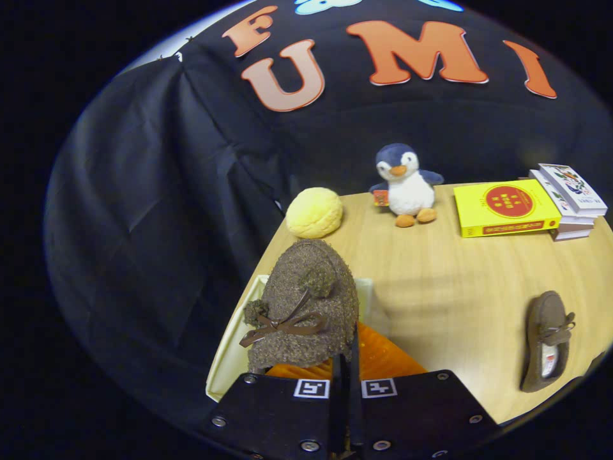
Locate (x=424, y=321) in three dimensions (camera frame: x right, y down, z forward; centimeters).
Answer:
(20.4, 18.9, 29.6)

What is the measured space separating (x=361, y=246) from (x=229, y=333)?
375 millimetres

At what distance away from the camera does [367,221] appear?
0.56 metres

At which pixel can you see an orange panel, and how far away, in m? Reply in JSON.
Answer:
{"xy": [382, 358], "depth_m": 0.081}

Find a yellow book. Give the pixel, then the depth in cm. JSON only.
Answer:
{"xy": [505, 207], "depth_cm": 31.5}

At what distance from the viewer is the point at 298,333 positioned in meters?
0.10

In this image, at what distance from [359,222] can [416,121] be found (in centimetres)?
40.0

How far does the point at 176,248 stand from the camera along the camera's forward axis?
2.436 ft

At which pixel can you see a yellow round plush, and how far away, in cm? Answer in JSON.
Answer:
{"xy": [314, 213], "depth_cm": 54.1}

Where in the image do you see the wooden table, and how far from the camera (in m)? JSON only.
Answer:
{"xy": [456, 287], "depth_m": 0.309}

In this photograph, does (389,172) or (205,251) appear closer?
(389,172)

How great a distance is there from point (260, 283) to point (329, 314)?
23.6 centimetres

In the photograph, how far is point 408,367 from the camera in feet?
0.23

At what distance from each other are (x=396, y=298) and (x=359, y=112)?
61.5cm

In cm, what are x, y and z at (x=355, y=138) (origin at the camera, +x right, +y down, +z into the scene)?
(15.2, -36.2, 64.1)

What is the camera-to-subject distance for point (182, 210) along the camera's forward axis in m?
0.78

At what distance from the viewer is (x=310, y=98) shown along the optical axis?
0.58m

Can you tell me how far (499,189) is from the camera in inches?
14.11

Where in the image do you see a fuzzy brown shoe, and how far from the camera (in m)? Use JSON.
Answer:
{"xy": [306, 306], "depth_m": 0.118}

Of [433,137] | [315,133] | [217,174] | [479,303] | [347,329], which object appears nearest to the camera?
[347,329]

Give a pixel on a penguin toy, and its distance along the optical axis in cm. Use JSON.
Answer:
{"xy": [406, 185], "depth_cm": 44.6}

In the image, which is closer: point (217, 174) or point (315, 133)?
point (315, 133)

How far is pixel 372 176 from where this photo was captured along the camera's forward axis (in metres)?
0.74
